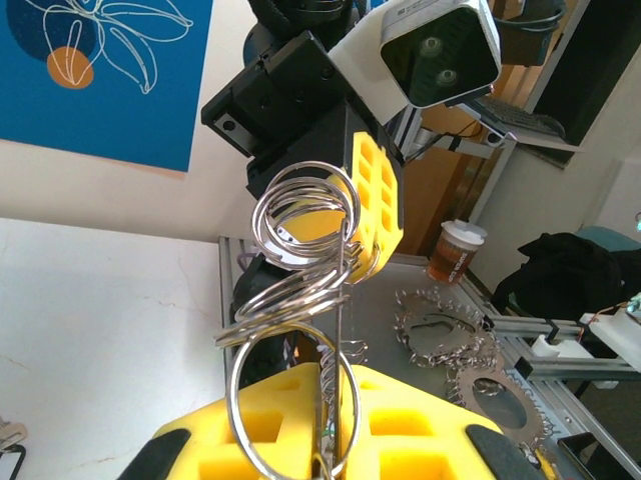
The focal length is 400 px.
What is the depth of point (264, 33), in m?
0.245
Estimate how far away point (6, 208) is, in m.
0.668
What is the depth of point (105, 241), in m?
0.674
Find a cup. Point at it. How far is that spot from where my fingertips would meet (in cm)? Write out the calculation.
Where the fingertips would meet: at (327, 385), depth ≈ 9.4 cm
Cup: at (462, 237), depth ≈ 82.8 cm
Forward = object depth - fingertip depth = 82.8 - 9.4 = 73.4 cm
Right of the fingertips ≈ 29.5 cm
Down from the fingertips ≈ -3.9 cm
Straight-line distance = sqrt(forward^2 + right^2 + down^2) = sqrt(73.4^2 + 29.5^2 + (-3.9)^2) = 79.2 cm
